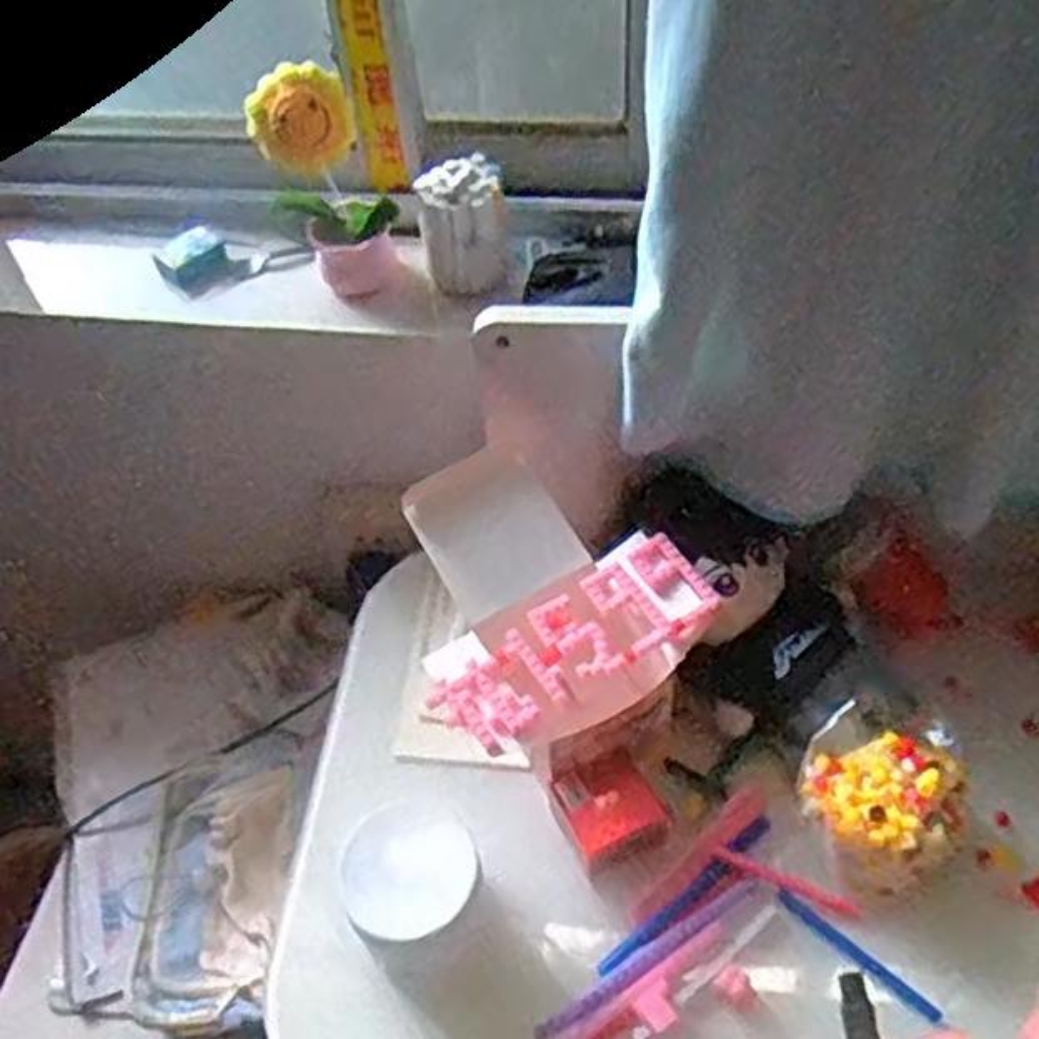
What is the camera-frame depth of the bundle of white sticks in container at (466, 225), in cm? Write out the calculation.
Edge pixels: (452, 158), (474, 297)
Physical size across the line of sight: about 9.4 cm
Size in the image = sqrt((474 - 452)^2 + (297 - 158)^2) = 141 px
Focal length: about 1010 px
Distance = focal length * physical size / size in the image = 1010 * 9.4 / 141 = 67.3 cm
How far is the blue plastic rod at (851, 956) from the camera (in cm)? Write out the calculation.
Edge pixels: (778, 893), (941, 1022)
Physical size across the line of sight: about 11.6 cm
Size in the image = sqrt((941 - 778)^2 + (1022 - 893)^2) = 208 px
Distance = focal length * physical size / size in the image = 1010 * 11.6 / 208 = 56.3 cm
